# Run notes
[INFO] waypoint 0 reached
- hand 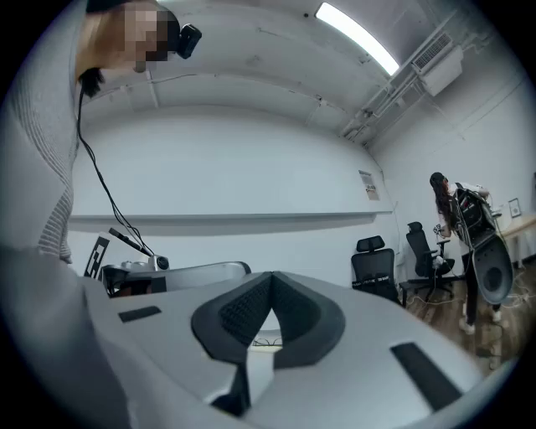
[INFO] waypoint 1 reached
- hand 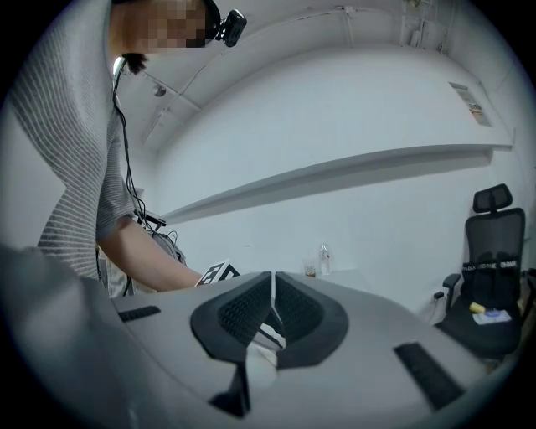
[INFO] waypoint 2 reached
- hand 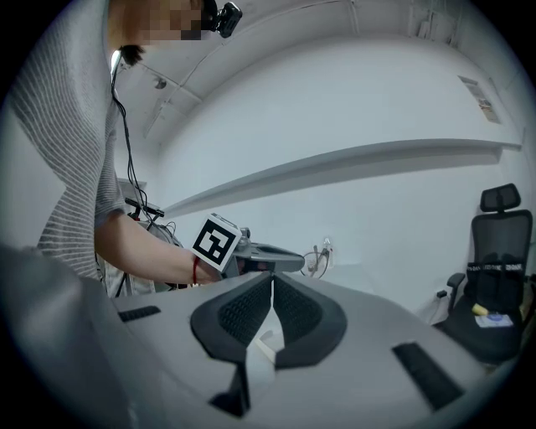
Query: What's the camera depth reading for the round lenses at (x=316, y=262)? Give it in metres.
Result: 0.8
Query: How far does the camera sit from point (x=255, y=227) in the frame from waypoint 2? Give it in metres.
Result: 1.1
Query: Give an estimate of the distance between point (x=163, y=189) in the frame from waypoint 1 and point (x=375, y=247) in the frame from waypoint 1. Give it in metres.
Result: 2.7
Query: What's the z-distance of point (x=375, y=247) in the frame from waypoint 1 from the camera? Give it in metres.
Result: 0.7
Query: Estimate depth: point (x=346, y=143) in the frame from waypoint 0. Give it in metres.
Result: 2.1
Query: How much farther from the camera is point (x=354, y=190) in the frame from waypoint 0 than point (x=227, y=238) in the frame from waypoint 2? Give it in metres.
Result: 1.4
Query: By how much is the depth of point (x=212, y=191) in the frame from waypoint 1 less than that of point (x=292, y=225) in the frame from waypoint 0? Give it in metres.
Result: 0.2
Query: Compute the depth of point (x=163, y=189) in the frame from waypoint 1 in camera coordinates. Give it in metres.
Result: 1.7
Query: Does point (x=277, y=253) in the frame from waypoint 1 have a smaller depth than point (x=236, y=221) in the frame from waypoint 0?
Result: Yes.
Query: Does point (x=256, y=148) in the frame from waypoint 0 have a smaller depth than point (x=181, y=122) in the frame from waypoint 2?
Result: Yes.
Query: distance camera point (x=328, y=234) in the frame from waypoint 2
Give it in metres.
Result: 0.8
